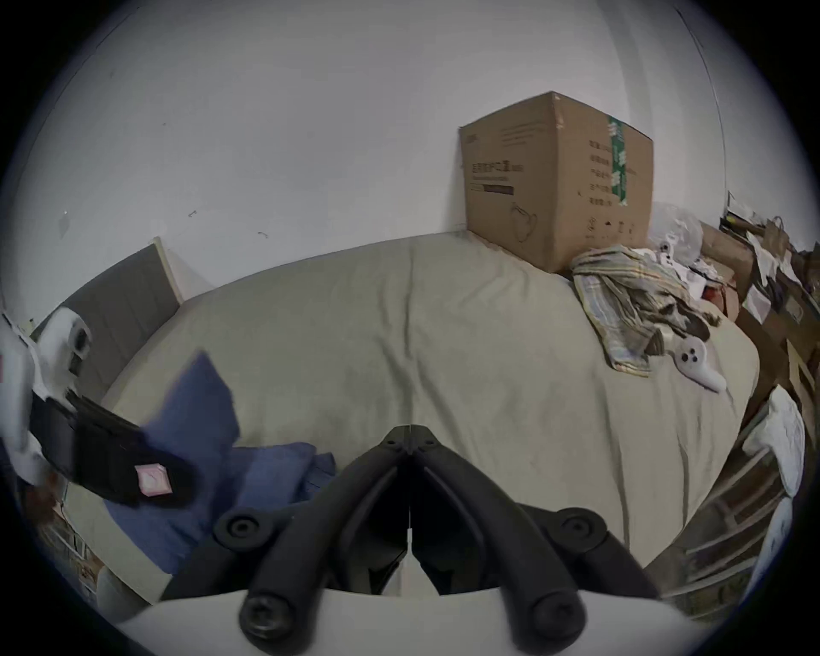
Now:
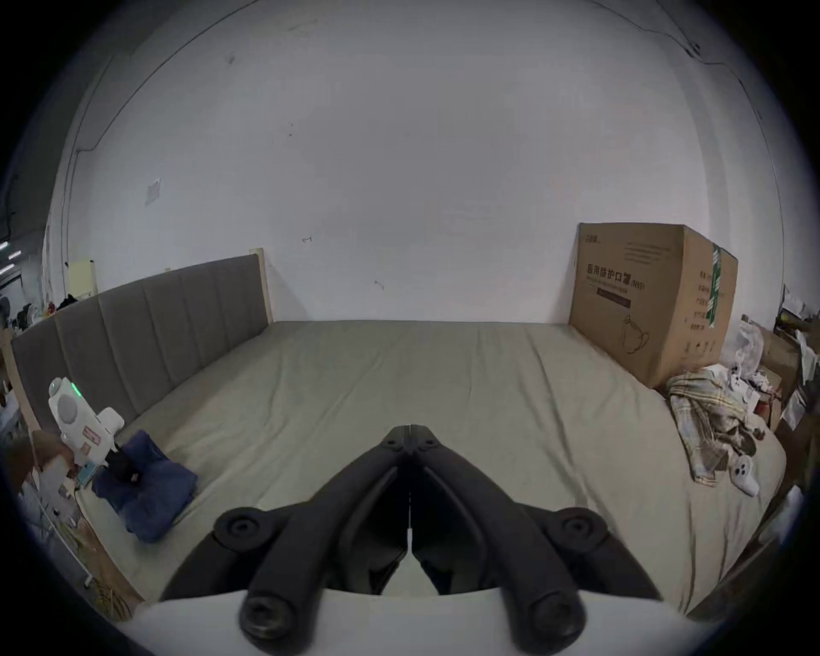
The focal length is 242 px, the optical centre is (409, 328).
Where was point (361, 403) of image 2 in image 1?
[228, 340]
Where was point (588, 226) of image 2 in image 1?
[467, 128]
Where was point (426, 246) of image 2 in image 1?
[297, 185]
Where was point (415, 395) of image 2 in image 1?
[273, 321]
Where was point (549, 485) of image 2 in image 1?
[374, 380]
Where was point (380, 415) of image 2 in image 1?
[238, 345]
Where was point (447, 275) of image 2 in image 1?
[323, 207]
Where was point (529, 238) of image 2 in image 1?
[402, 151]
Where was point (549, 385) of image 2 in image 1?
[413, 283]
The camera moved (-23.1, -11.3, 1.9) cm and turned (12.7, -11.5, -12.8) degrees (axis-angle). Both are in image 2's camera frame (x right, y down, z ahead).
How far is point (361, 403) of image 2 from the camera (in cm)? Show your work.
Match in image 1: (228, 340)
Lens distortion: too large to triangulate
Estimated depth ≈ 52.5 cm
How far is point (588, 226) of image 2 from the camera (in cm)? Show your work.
Match in image 1: (467, 128)
Lens distortion: too large to triangulate
Estimated depth ≈ 81.7 cm
